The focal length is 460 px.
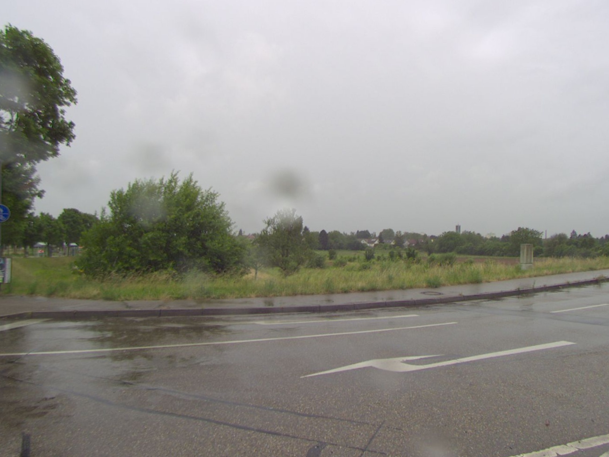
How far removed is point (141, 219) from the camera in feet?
70.2

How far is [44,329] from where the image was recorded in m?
9.12

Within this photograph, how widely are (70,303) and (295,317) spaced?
19.9 ft

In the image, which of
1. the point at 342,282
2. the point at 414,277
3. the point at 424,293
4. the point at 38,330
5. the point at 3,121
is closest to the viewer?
the point at 38,330

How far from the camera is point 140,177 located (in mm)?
24046

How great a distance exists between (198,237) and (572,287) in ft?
54.9

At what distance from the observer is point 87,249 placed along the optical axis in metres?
21.5

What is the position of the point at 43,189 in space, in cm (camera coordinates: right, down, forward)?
(-1199, -170, 2145)

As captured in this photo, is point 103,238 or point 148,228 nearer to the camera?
point 148,228

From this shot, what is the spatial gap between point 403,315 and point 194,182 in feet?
48.0

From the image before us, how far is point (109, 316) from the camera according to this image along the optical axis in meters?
11.0

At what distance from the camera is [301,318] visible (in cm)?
1032

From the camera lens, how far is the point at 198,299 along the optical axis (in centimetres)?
1354

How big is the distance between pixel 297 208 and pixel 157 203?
87.0 ft

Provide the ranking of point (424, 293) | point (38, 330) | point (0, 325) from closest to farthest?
point (38, 330)
point (0, 325)
point (424, 293)

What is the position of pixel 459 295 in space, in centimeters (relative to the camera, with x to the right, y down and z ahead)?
(472, 198, 1408)

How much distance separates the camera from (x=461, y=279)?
680 inches

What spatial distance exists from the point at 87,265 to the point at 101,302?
33.8 feet

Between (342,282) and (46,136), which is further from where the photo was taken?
(46,136)

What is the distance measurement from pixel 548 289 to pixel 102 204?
21074mm

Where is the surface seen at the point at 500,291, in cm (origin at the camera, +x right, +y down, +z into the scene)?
(647, 199, 1521)

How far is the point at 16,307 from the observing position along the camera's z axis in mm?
11976

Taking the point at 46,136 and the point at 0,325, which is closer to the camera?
the point at 0,325
